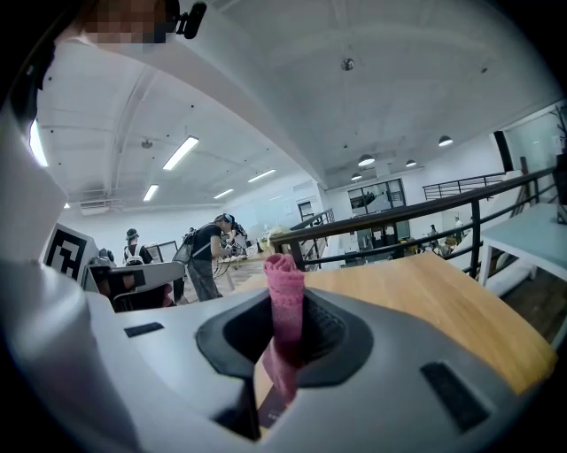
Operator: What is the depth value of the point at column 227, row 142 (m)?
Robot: I'd say 3.332 metres.
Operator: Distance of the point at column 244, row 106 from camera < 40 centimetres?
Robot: no
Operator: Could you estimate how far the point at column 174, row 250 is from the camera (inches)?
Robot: I'd say 82.1 inches.
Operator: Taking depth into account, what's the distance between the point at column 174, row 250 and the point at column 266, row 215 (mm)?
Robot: I get 4094 millimetres.
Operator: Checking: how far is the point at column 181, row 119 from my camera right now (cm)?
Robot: Somewhere near 193.9 centimetres.
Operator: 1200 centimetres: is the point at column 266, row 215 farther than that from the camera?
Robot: no
